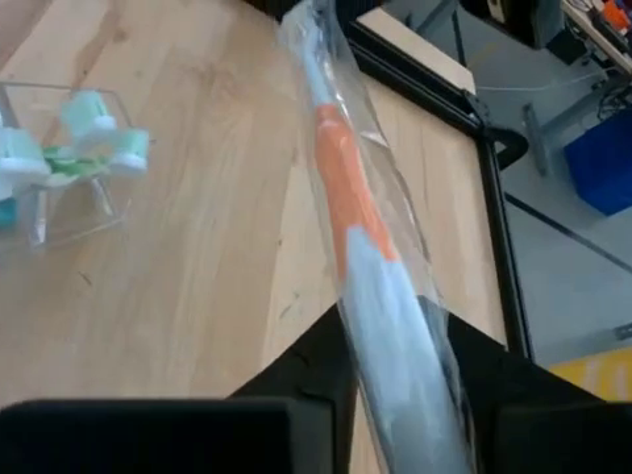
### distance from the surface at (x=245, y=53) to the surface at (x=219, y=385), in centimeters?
34.5 cm

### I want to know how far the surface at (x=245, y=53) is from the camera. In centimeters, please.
46.3 cm

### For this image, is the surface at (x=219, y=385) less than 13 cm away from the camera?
No

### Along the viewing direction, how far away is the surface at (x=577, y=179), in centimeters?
291.5 cm

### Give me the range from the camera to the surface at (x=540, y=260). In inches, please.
88.7 in

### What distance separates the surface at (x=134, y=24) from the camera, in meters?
0.402 m

